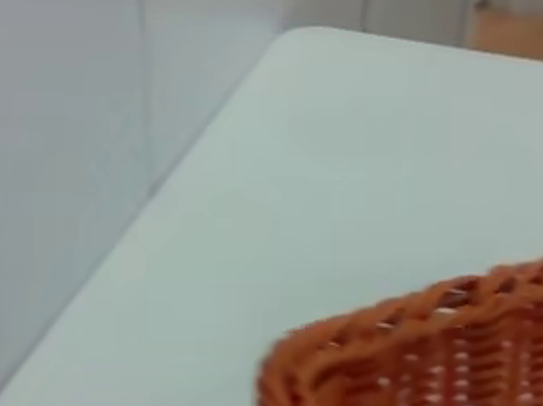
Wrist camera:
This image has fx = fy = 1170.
what's the real distance the spot at pixel (60, 207) to the spot at pixel (296, 274)
(in inches) No need to be exact. Format: JSON
=> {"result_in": 5}
What depth does the camera see the spot at pixel (296, 274) at, in inches? No need to be exact. Format: JSON
=> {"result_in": 22}
For the spot at pixel (162, 226) and the spot at pixel (137, 378), how much farther from the camera is the first, in inches? No need to be exact. Format: JSON
=> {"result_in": 4}
How far does the spot at pixel (162, 226) sit from the spot at pixel (20, 288), in inches? No need to be exact. Format: JSON
=> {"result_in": 4}
Camera-to-spot at pixel (20, 288) range, in inches? No need to be exact. Format: JSON
=> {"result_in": 20}
distance camera the spot at pixel (60, 207)
(in inches) No need to be exact. Format: JSON
=> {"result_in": 20}
Distance of the spot at pixel (27, 94) from the lens, in inches? No need to be exact. Format: JSON
=> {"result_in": 19}
Depth of the spot at pixel (43, 364) from the viewer, in inches? No need to be exact. Format: JSON
=> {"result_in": 20}
